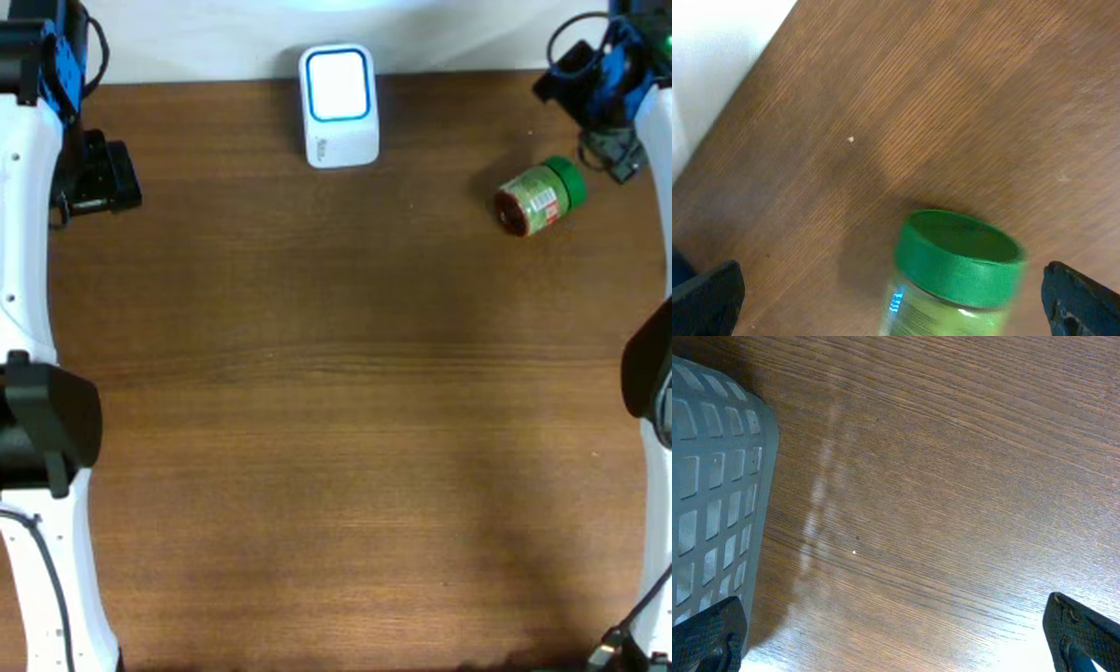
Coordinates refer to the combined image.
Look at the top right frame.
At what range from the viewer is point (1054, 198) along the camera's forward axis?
0.181 meters

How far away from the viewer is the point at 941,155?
198mm

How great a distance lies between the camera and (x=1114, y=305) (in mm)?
67

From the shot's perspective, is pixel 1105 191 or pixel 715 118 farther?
pixel 715 118

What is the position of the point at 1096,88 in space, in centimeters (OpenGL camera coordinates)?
(11.0, 4.4, -16.8)

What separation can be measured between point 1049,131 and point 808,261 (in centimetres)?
19.7

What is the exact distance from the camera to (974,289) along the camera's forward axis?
15.7 cm

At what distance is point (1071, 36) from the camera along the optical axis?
6.62 inches

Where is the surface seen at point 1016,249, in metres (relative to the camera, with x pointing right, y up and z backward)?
(0.072, -0.049, -0.181)

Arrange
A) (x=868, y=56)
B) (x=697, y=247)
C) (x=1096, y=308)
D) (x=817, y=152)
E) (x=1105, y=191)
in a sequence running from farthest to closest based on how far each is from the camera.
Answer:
(x=697, y=247), (x=817, y=152), (x=868, y=56), (x=1105, y=191), (x=1096, y=308)

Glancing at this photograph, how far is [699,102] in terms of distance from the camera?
228mm

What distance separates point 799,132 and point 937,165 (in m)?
0.108

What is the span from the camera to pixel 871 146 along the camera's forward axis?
21.2 centimetres

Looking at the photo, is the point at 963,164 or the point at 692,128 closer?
the point at 963,164

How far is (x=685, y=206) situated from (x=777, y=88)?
0.492ft

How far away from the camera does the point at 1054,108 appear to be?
6.90 inches
